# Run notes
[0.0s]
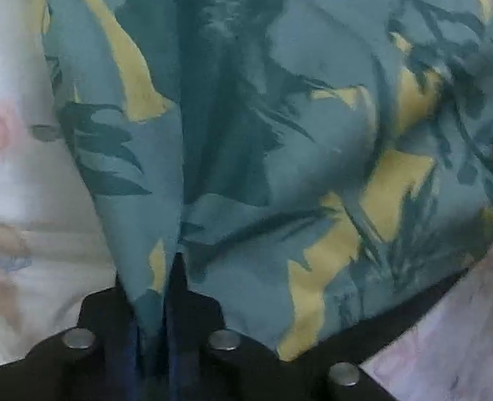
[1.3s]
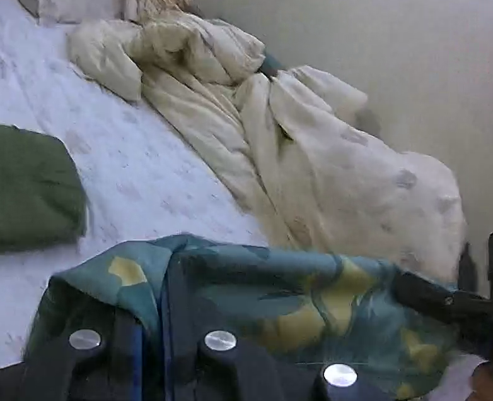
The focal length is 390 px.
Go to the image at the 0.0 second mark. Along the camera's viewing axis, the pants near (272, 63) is 0.145 meters out.
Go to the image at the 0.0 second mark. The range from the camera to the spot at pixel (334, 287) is 0.165 meters.
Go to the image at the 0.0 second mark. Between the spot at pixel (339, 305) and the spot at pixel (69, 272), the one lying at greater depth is the spot at pixel (339, 305).
